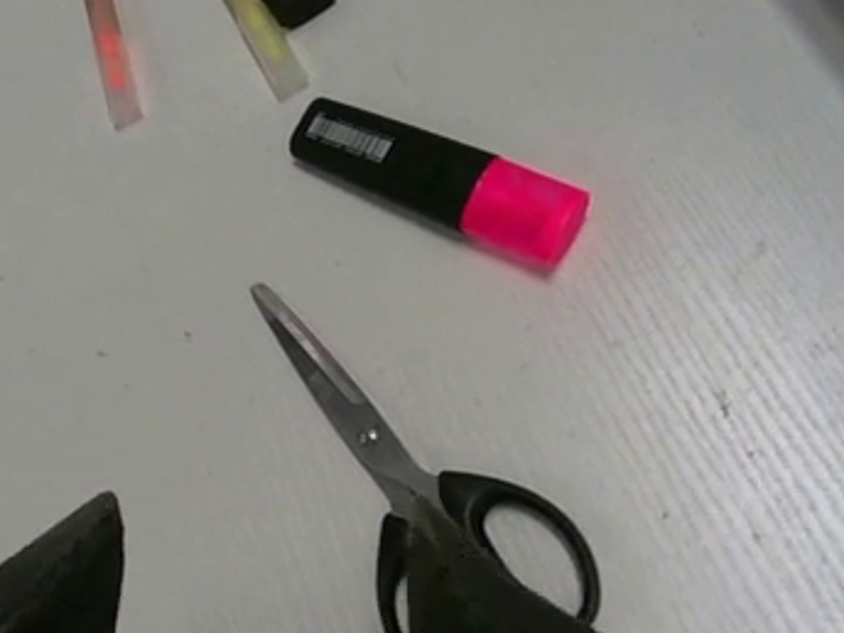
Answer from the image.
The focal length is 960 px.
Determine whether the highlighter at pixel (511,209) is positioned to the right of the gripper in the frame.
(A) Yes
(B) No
A
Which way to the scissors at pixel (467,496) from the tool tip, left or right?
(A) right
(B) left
A
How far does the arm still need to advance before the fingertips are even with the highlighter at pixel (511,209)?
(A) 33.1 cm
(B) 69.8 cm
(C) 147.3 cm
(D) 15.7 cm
D
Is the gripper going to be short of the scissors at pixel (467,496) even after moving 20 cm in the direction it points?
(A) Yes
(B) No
B
